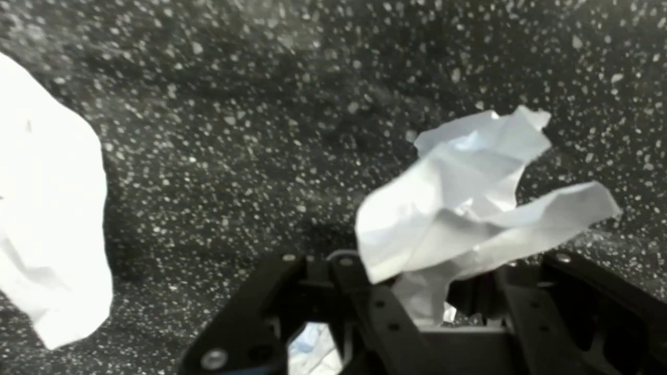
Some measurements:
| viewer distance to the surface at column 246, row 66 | 13 centimeters |
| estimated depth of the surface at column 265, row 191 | 16 centimeters |
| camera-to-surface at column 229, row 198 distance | 16 centimeters |
